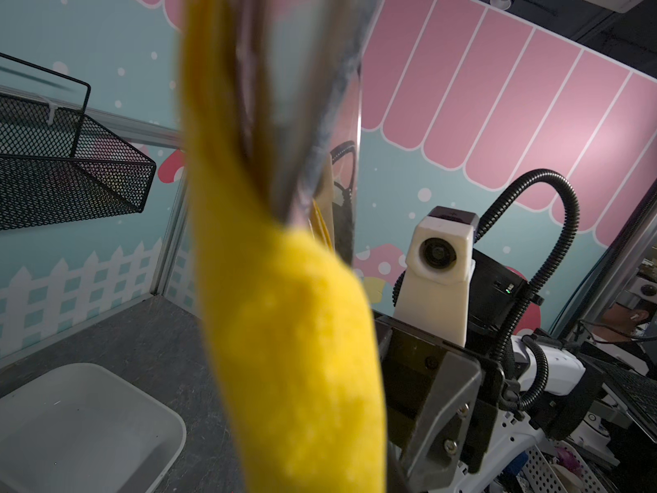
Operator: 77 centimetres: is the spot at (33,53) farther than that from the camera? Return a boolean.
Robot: false
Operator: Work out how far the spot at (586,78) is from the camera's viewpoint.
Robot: 56 centimetres
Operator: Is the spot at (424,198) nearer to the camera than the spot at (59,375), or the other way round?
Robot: the spot at (59,375)
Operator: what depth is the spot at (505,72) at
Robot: 58 centimetres
